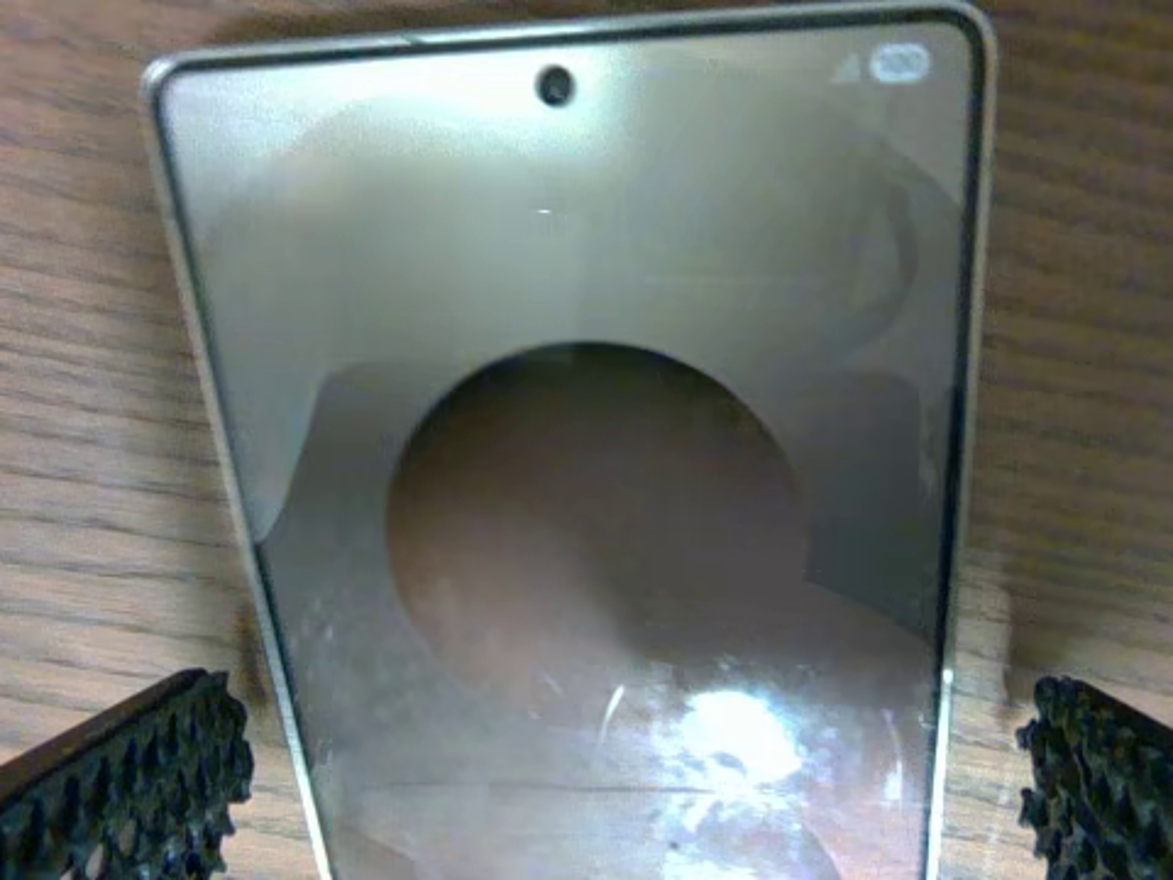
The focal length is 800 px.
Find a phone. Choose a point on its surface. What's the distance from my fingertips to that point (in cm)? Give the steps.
Where the fingertips would meet: at (644, 722), depth ~ 9.5 cm
Phone: at (577, 248), depth ~ 7.5 cm
Forward = object depth - fingertip depth = 7.5 - 9.5 = -2.0 cm
Right of the fingertips ~ -0.6 cm
Down from the fingertips ~ -5.2 cm
Total distance = sqrt(forward**2 + right**2 + down**2) = sqrt((-2.0)**2 + (-0.6)**2 + (-5.2)**2) = 5.6 cm
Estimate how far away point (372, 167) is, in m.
0.072
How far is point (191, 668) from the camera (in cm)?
10.0
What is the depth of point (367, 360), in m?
0.079
